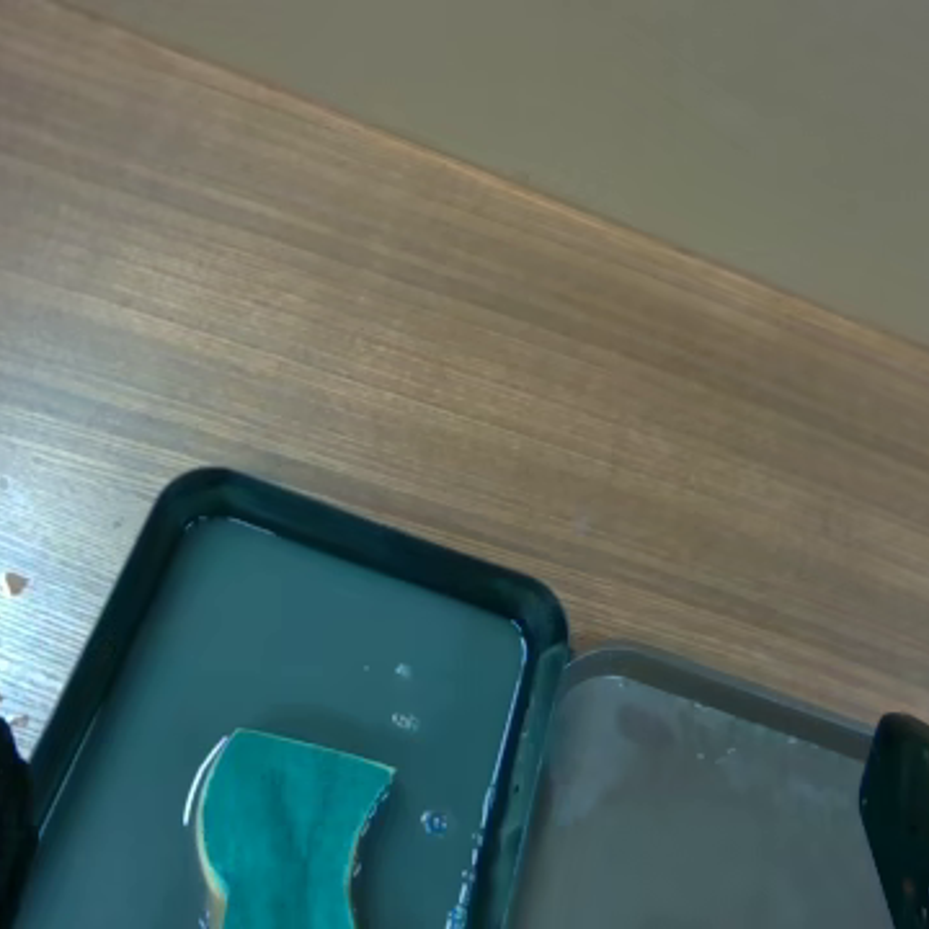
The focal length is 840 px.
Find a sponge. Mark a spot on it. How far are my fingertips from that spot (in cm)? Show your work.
Where the fingertips would meet: pixel (439, 761), depth ≈ 9.5 cm
Sponge: pixel (287, 827), depth ≈ 32.1 cm
Ahead = object depth − fingertip depth = 32.1 − 9.5 = 22.6 cm
Right of the fingertips ≈ -6.1 cm
Down from the fingertips ≈ 10.5 cm
Total distance = √(ahead² + right² + down²) = √(22.6² + (-6.1)² + 10.5²) = 25.7 cm
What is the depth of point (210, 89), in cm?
51.4
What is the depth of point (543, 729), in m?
0.369
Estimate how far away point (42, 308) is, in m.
0.425
